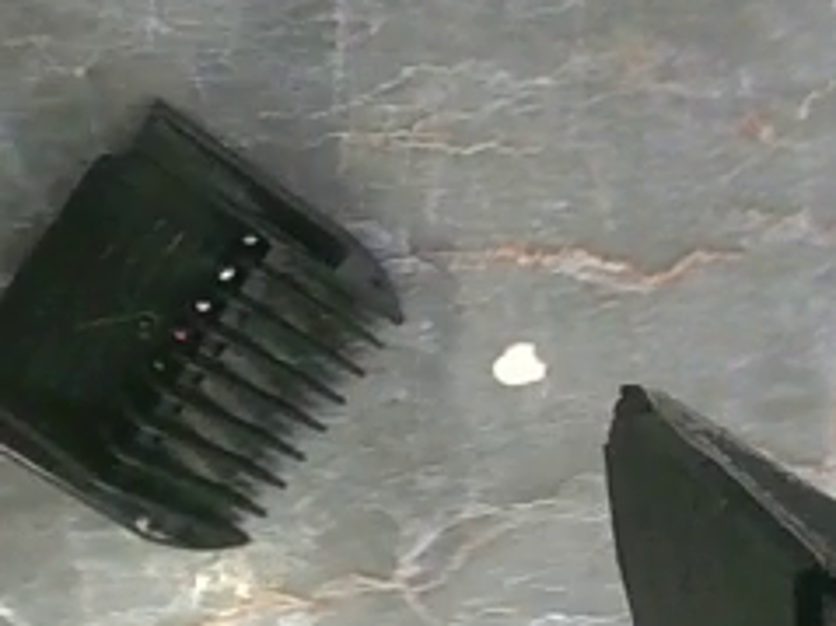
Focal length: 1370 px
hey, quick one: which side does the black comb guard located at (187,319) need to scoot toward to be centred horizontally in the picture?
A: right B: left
A
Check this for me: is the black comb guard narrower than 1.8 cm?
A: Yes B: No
B
